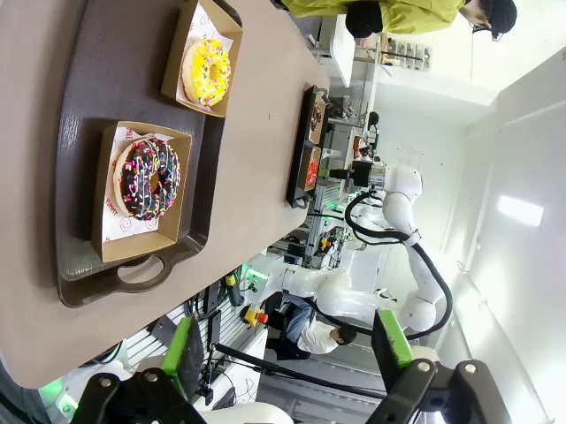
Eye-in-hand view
From where the camera stands, is the surface at (516,191) or the surface at (473,186) closer?
the surface at (516,191)
Pick the nearer of the surface at (156,291) and the surface at (442,126).
the surface at (156,291)
What distance is there between the surface at (473,186) and the surface at (156,291), in cm? No need to be exact.
about 428 cm
Depth estimate for the surface at (299,223), please. (Unit: cm) No need to be exact.
about 118 cm
Tell me how far into the scene the surface at (86,61) sits, measured from the camera. (Unit: cm) No need to be exact.
about 24 cm
How far from the camera would you say the surface at (36,288) is, in cm? No need to be exact.
about 25 cm
I'd like to know the distance between the surface at (299,223) and the surface at (36,288). (Unit: cm) No need to be exact.
about 98 cm
Find the distance between the surface at (516,191) and the surface at (442,126). (Unit: cm) No need to be exact.
about 194 cm
